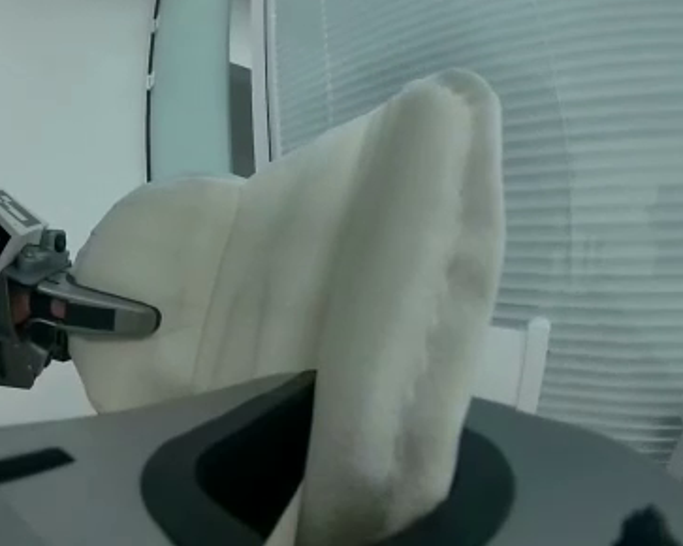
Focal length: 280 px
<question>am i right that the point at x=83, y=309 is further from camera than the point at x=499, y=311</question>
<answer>no</answer>
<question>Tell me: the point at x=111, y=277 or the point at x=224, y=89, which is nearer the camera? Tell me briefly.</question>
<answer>The point at x=111, y=277.</answer>
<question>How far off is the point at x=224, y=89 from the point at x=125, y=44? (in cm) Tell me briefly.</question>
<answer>roughly 111.3 cm</answer>
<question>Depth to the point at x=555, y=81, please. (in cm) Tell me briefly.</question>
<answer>Approximately 26.9 cm.</answer>
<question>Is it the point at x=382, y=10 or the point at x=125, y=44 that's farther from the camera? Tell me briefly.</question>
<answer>I'd go with the point at x=125, y=44.</answer>
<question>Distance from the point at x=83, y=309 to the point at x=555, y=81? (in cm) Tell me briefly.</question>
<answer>About 56.3 cm.</answer>
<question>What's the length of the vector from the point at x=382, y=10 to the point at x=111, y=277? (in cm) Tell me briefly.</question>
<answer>The distance is about 56.7 cm.</answer>
